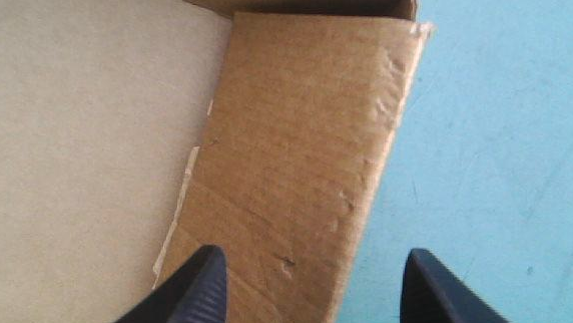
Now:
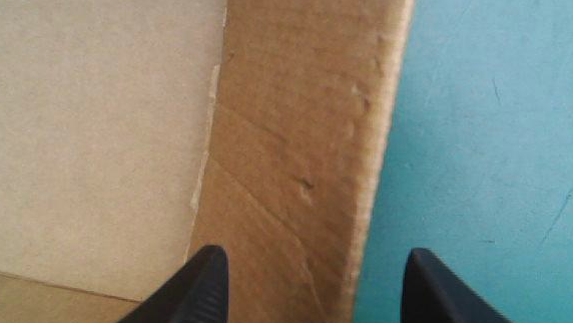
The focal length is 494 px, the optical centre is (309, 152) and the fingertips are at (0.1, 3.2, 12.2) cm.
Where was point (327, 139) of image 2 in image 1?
[312, 229]
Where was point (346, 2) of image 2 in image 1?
[338, 128]
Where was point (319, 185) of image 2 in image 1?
[301, 264]
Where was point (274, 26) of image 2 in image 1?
[267, 129]
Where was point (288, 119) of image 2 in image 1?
[274, 207]
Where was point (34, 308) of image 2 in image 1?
out of view
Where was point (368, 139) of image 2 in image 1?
[349, 233]
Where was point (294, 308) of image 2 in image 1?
out of view
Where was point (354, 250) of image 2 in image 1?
[329, 317]
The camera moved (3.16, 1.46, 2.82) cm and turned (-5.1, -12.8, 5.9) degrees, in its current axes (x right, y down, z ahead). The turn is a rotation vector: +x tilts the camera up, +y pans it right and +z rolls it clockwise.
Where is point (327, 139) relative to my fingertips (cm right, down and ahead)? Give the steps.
In image 1: (312, 229)
Lens distortion: small
Without the rotation = (312, 229) rotated by (5.1, 12.8, -5.9) degrees = (430, 179)
Disparity in x = 430 - 327 = 103 px
Pixels from centre = 430 - 309 = 121 px
Depth = (focal length * move right - pixels from centre * move ahead) / disparity = (494 * 3.16 - 121 * 2.82) / 103 = (1561.04 - 341.22) / 103 = 1219.82 / 103 = 11.8 cm
Right of the camera = (x - centre x) * depth / focal length = (327 - 309) * 11.8 / 494 = 0.4 cm
Down from the camera = (y - centre y) * depth / focal length = (139 - 152) * 11.8 / 494 = -0.3 cm
From the fingertips = (right, down, depth) - fingertips = (0.4, -0.3, 11.8) - (0.1, 3.2, 12.2) = (0.3, -3.5, -0.4) cm
Between the fingers? no
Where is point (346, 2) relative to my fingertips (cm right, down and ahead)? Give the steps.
In image 1: (338, 128)
Lens distortion: small
Without the rotation = (338, 128) rotated by (5.1, 12.8, -5.9) degrees = (448, 73)
Disparity in x = 448 - 346 = 102 px
Pixels from centre = 448 - 309 = 139 px
Depth = (focal length * move right - pixels from centre * move ahead) / disparity = (494 * 3.16 - 139 * 2.82) / 102 = (1561.04 - 391.98) / 102 = 1169.06 / 102 = 11.5 cm
Right of the camera = (x - centre x) * depth / focal length = (346 - 309) * 11.5 / 494 = 0.9 cm
Down from the camera = (y - centre y) * depth / focal length = (2 - 152) * 11.5 / 494 = -3.5 cm
From the fingertips = (right, down, depth) - fingertips = (0.9, -3.5, 11.5) - (0.1, 3.2, 12.2) = (0.8, -6.7, -0.7) cm
Between the fingers? no
